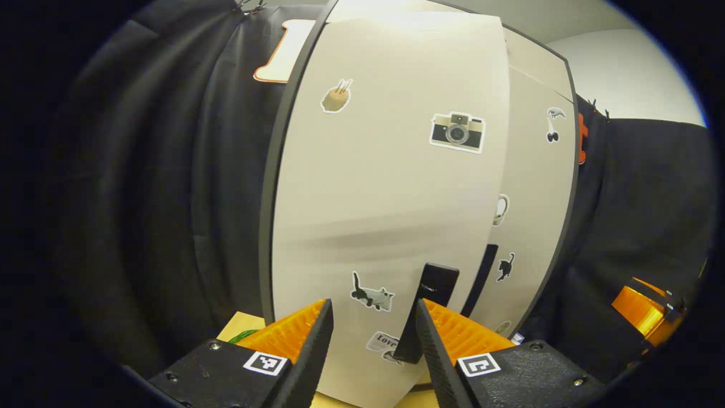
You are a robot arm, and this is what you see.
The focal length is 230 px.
**Question:** From the camera's viewpoint, is the spot at pixel column 542, row 63 closer in than the spot at pixel column 238, row 173? Yes or no?
**Answer:** yes

**Question:** Is the spot at pixel column 208, row 123 farther from the camera than the spot at pixel column 517, row 57, or is it the other way around? Reply in plain English.
**Answer:** Between the spot at pixel column 208, row 123 and the spot at pixel column 517, row 57, the one lying at greater depth is the spot at pixel column 208, row 123.

**Question:** is the camera less than 40 cm away from the spot at pixel column 399, row 296
Yes or no?
**Answer:** yes

**Question:** Is the spot at pixel column 389, row 293 or the spot at pixel column 229, row 308 the nearer one? Reply in plain English.
**Answer:** From the camera's viewpoint, the closer of the spot at pixel column 389, row 293 and the spot at pixel column 229, row 308 is the spot at pixel column 389, row 293.

**Question:** The spot at pixel column 399, row 296 from the spot at pixel column 229, row 308, distance? Reply in plain English.
**Answer:** The actual distance between the spot at pixel column 399, row 296 and the spot at pixel column 229, row 308 is close to 77.2 cm.

